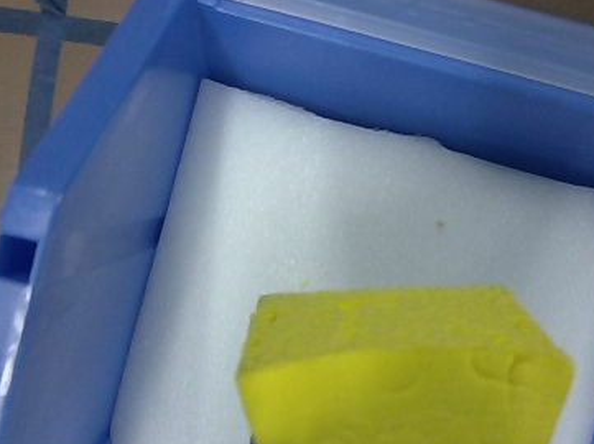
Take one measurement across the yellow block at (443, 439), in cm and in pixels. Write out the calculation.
Physical size: about 5.2 cm
Opposite edges: (254, 439), (550, 439)
Size in pixels = 550 - 254 = 296 px
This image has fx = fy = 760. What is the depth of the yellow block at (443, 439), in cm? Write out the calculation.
Depth = focal length * physical size / size in pixels = 760 * 5.2 / 296 = 13.4 cm
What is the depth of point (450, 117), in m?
0.260
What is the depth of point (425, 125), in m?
0.269
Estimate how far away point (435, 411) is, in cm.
13.3
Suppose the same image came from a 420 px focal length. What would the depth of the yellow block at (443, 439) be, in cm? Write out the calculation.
Depth = focal length * physical size / size in pixels = 420 * 5.2 / 296 = 7.4 cm
